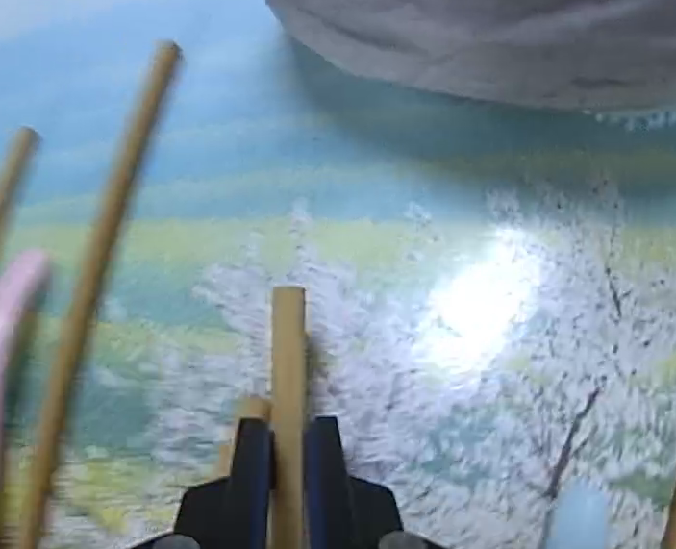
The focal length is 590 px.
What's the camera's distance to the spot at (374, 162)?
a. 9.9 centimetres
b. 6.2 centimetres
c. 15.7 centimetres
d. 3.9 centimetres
c
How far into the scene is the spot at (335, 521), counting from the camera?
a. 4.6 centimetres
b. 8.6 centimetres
b
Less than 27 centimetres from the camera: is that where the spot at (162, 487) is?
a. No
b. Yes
b
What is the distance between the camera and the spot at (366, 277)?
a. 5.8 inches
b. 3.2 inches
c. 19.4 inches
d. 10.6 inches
a
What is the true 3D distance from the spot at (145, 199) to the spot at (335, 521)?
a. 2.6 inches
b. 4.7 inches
b
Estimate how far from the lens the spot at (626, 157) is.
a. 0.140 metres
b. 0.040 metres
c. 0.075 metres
a
